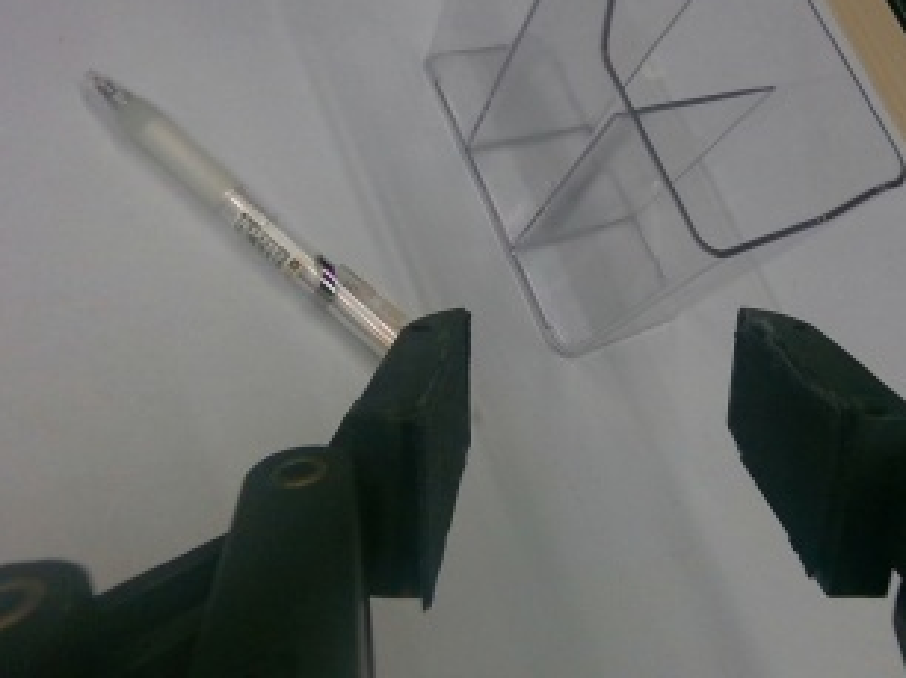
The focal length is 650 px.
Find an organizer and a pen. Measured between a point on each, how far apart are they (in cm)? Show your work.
Organizer: at (673, 137), depth ≈ 19.2 cm
Pen: at (330, 282), depth ≈ 19.0 cm
Offset in the image plane ≈ 11.1 cm
Depth offset = 19.2 − 19.0 = 0.2 cm
Distance = √(offset in the image plane² + depth offset²) = √(11.1² + 0.2²) = 11.1 cm
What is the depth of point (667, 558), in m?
0.212
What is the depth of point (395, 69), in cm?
23.4
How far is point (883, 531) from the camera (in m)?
0.073
